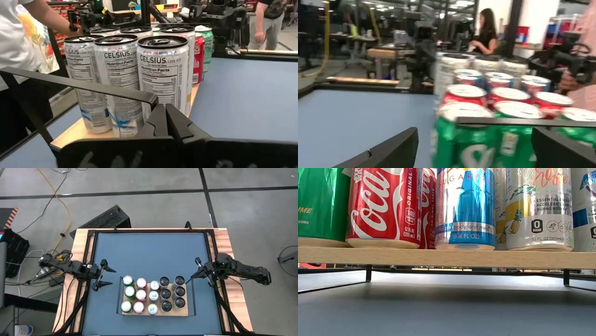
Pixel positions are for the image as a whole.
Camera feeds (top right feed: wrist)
Please estimate the fingertips' distance from the green cans located at (462, 158). (in mm) Just the number.
58
